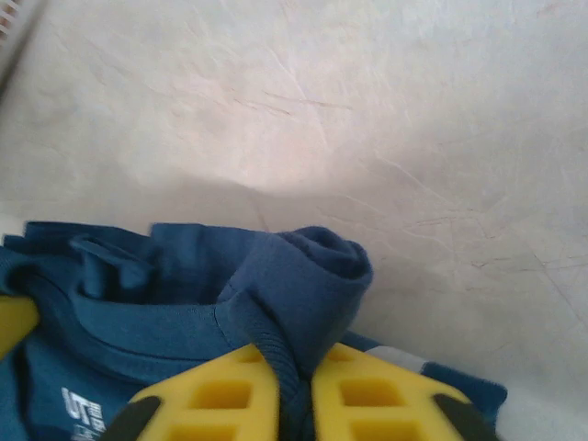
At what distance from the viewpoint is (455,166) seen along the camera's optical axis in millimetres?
125

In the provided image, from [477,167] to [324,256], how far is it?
73mm

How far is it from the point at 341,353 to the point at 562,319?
0.07 metres

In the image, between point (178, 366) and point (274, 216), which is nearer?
point (178, 366)

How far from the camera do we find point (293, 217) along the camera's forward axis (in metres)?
0.15

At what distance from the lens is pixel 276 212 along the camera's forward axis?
0.522ft

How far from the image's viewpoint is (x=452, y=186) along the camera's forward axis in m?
0.12

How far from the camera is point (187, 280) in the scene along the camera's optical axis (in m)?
0.14

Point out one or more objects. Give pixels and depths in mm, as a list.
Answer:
- collar (138,322): 124 mm
- rolled hem (312,276): 77 mm

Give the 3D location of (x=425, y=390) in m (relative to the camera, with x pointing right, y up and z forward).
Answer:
(0.024, -0.030, 0.064)

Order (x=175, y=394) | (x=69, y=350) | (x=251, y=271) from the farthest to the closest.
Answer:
(x=69, y=350) → (x=251, y=271) → (x=175, y=394)

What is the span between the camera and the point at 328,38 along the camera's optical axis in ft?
0.53

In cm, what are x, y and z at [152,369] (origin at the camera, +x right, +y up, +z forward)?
(-4.7, -5.1, 12.3)

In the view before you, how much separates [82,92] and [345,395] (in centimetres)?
27.9

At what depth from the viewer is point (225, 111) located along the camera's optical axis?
184 millimetres

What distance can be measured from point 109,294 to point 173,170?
7.8cm

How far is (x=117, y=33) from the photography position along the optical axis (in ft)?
0.81

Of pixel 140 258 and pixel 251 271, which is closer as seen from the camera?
pixel 251 271
